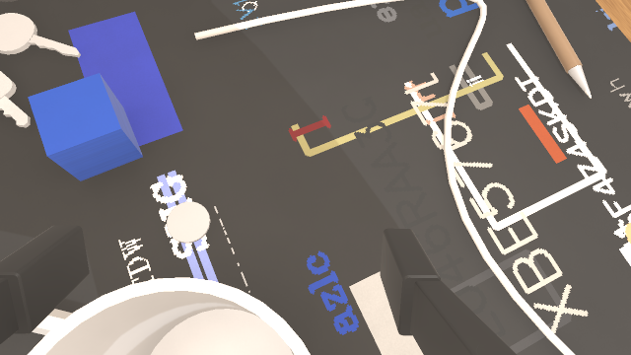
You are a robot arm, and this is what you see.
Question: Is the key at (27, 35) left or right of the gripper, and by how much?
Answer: 4.9 inches left

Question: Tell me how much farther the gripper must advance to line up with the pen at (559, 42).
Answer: ~5.1 inches

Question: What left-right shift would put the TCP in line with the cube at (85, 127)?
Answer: 2.7 inches left

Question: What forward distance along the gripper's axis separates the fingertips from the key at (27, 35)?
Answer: ~4.2 inches

